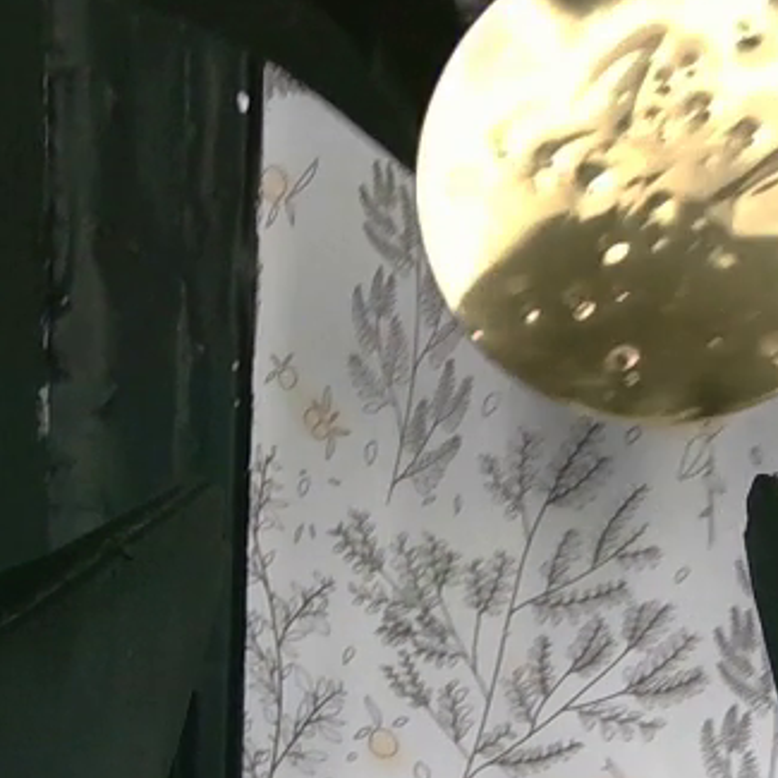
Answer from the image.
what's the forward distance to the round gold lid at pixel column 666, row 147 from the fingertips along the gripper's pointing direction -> about 4.6 centimeters
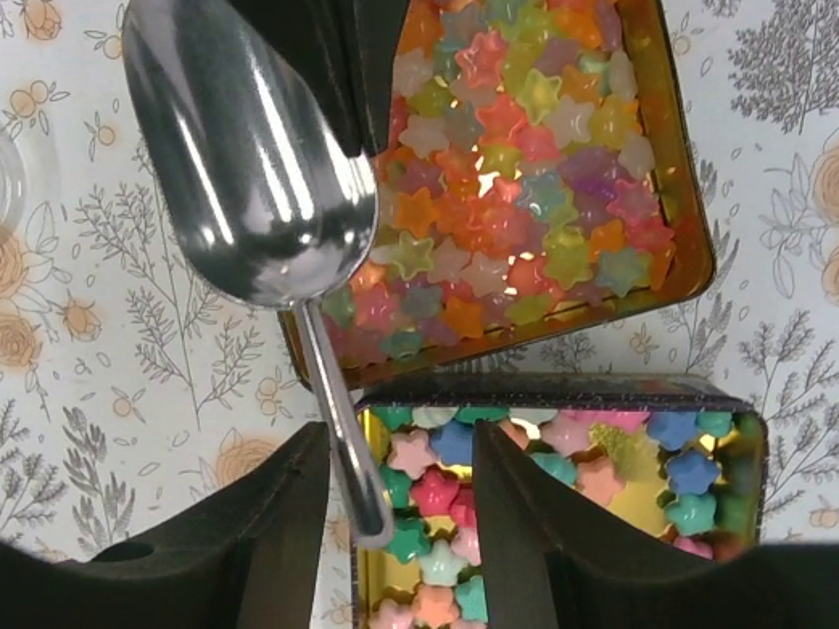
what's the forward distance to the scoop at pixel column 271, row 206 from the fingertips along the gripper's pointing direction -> about 5.2 centimeters
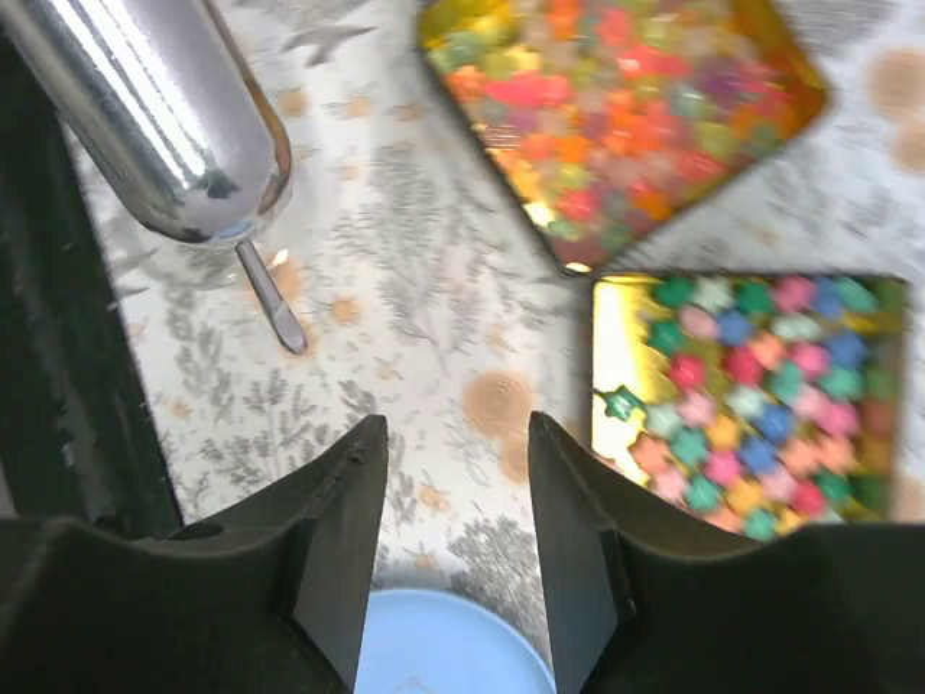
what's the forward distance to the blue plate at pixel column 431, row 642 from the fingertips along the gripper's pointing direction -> about 1.6 centimeters
